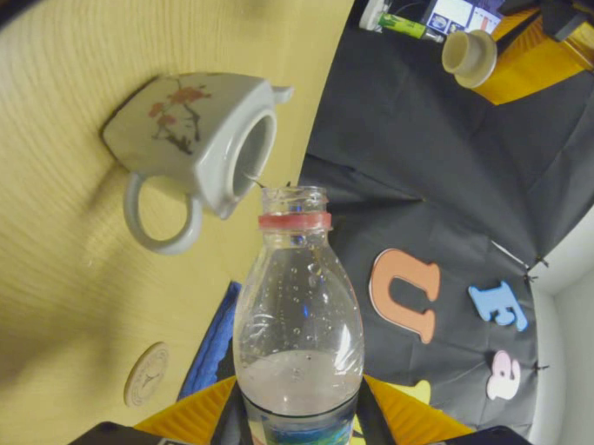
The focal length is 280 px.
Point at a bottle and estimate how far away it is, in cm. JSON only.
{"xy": [298, 321], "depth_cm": 10.2}
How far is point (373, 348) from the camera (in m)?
0.758
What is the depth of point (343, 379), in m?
0.104
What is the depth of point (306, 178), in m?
1.087
